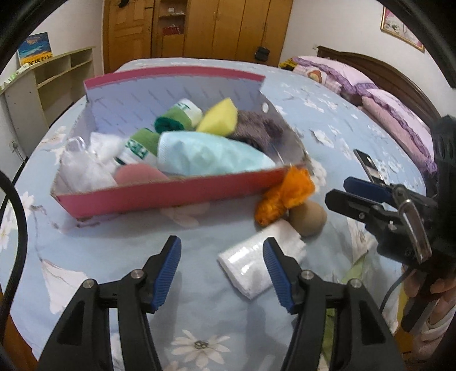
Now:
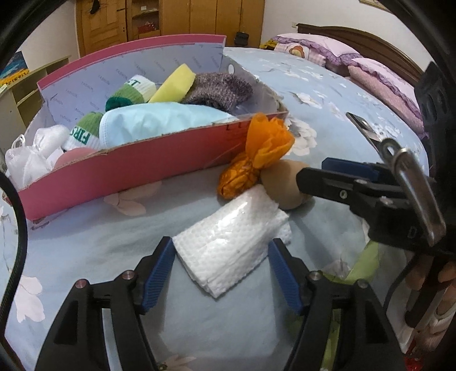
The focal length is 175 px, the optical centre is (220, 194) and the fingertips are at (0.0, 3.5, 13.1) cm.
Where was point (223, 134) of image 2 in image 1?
[264, 177]
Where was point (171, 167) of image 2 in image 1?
[221, 194]
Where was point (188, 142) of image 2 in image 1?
[240, 180]
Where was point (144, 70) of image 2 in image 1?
[190, 94]
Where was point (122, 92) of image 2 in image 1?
[175, 115]
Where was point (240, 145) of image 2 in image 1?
[273, 184]
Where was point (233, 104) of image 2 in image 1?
[268, 146]
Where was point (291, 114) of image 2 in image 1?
[308, 153]
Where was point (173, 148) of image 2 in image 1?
[229, 183]
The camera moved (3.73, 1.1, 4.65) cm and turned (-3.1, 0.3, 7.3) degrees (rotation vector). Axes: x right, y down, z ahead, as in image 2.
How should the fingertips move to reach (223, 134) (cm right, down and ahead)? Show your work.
In image 1: (264, 177)
Lens distortion: small
Without the rotation = (264, 177) rotated by (3.1, -0.3, -7.3) degrees = (260, 162)
Disparity in x = 260 - 223 = 37 px
Pixels from centre = 260 - 220 = 40 px
Depth = (focal length * move right - pixels from centre * move ahead) / disparity = (175 * 3.73 - 40 * 4.65) / 37 = (652.75 - 186) / 37 = 466.75 / 37 = 12.6 cm
Right of the camera: about 0.2 cm
Down from the camera: about -4.5 cm
Offset = (right, down, depth) - fingertips = (0.2, -4.5, 12.6) - (0.0, 3.5, 13.1) = (0.2, -8.0, -0.5) cm
Between the fingers? no
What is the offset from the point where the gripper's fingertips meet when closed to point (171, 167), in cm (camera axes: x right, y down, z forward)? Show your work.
In image 1: (221, 194)
Lens distortion: small
Without the rotation = (221, 194) rotated by (3.1, -0.3, -7.3) degrees = (219, 184)
Disparity in x = 219 - 171 = 48 px
Pixels from centre = 219 - 220 = -1 px
Depth = (focal length * move right - pixels from centre * move ahead) / disparity = (175 * 3.73 - (-1) * 4.65) / 48 = (652.75 - (-4.65)) / 48 = 657.4 / 48 = 13.7 cm
Right of the camera: about -4.0 cm
Down from the camera: about -2.2 cm
Offset = (right, down, depth) - fingertips = (-4.0, -2.2, 13.7) - (0.0, 3.5, 13.1) = (-4.0, -5.7, 0.6) cm
Between the fingers? no
